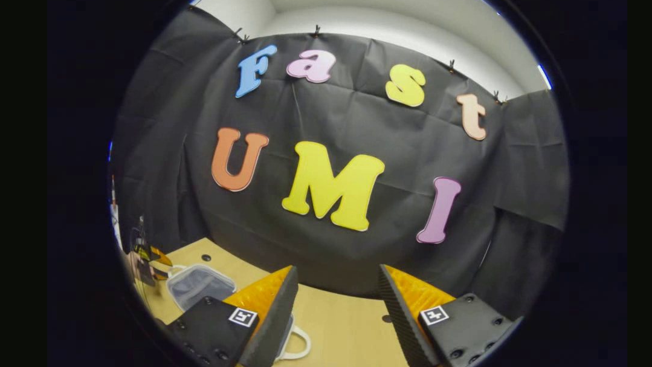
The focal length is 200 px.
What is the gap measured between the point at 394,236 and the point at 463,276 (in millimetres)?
501

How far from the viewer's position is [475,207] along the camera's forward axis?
0.729m

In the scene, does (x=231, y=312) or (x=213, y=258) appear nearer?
(x=231, y=312)

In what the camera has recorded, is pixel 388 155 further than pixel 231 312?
Yes

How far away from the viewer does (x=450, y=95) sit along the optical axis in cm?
74.5

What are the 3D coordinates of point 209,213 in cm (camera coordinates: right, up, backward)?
(-55.3, -15.0, -82.0)

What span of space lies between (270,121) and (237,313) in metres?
0.864

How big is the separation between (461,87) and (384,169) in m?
0.703

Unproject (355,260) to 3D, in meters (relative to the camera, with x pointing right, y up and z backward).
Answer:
(0.120, -0.354, -0.745)

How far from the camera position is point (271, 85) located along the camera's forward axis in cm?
81.5

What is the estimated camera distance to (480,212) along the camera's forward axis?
2.378 feet

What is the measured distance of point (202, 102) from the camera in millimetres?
818

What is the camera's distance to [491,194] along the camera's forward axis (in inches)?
28.54

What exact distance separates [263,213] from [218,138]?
45.6 cm

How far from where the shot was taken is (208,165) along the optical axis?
2.683ft

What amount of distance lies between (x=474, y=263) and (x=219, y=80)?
1694 mm

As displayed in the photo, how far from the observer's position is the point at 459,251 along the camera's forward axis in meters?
0.722

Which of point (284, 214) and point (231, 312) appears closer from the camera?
point (231, 312)

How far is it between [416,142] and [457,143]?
0.214 meters

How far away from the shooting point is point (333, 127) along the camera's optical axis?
0.782 m

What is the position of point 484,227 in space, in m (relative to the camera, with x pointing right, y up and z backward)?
(0.768, -0.221, -0.718)
